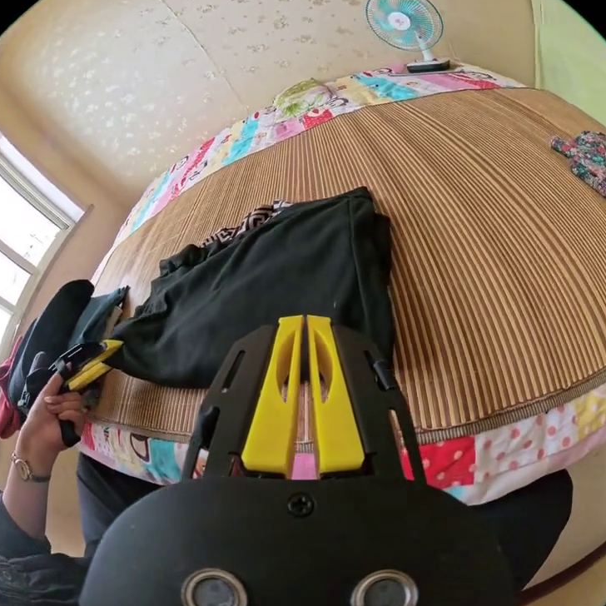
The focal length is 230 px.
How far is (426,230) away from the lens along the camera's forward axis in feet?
0.890

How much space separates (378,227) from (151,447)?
1.535 feet

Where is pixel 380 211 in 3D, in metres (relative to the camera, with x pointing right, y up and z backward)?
(0.114, 0.137, -0.320)

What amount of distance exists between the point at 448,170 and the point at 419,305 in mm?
267

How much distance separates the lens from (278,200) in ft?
1.496

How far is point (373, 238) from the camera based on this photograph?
265mm

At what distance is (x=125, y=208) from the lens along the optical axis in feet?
5.081

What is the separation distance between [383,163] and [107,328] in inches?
30.09

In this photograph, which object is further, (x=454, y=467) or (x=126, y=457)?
(x=126, y=457)

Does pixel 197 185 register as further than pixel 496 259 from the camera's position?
Yes

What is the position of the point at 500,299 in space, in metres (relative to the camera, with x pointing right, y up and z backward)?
(0.201, 0.009, -0.187)

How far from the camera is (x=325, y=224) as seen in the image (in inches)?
11.63

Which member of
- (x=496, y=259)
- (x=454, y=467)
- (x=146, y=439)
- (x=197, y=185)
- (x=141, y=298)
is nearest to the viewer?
(x=454, y=467)

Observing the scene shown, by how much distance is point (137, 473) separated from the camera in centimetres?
29.1

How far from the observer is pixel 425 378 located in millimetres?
188

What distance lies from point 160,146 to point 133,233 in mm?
830

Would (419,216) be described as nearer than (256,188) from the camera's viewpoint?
Yes

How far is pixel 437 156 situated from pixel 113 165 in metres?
2.066

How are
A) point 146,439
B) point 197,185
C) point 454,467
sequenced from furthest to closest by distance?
point 197,185, point 146,439, point 454,467

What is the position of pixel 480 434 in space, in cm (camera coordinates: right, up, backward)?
(15.3, -10.7, -14.3)

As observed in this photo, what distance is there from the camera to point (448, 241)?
0.252m

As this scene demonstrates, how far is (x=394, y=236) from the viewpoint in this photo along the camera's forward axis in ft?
0.935

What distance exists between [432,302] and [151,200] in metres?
1.447
